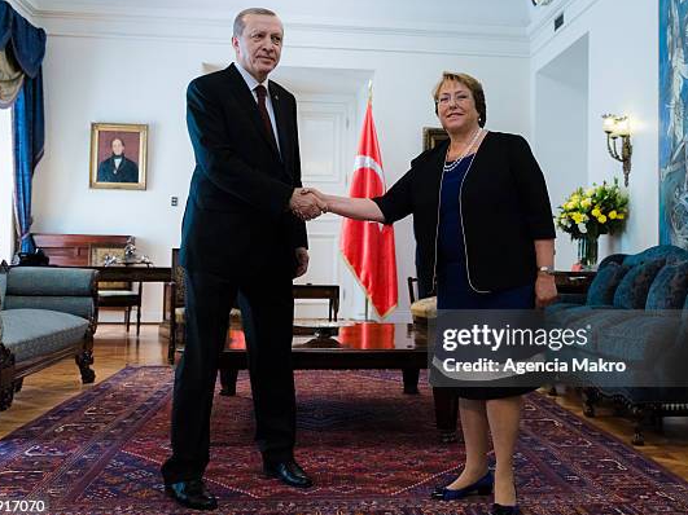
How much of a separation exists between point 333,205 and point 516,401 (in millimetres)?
816

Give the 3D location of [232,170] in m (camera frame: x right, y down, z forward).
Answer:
(-0.31, -0.25, 1.94)

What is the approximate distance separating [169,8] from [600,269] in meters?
5.20

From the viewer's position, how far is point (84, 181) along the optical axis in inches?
285

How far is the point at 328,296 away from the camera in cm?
578

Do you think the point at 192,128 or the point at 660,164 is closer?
the point at 192,128

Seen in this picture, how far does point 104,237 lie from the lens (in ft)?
22.7

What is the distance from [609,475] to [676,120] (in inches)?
121

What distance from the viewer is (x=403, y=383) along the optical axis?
4.07 m

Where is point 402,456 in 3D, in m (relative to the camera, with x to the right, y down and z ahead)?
(0.22, 0.74, 2.54)

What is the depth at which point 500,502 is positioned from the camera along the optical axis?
1872 mm

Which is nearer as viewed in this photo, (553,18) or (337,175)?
(553,18)

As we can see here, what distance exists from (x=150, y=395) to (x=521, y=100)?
5.51 meters

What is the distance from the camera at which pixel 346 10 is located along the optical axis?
732cm

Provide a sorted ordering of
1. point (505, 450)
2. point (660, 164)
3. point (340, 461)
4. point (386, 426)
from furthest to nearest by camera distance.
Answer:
point (660, 164), point (386, 426), point (340, 461), point (505, 450)

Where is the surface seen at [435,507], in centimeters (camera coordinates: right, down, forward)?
(26, 71, 195)

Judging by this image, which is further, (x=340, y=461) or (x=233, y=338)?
(x=233, y=338)

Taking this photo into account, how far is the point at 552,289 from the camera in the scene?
74.8 inches

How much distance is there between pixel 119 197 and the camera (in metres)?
7.25

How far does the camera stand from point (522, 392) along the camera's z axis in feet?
6.13

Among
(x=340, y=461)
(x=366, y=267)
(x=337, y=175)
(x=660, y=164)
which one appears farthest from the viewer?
(x=337, y=175)

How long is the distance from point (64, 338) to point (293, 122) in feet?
6.70

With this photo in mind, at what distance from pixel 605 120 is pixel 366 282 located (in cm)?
268
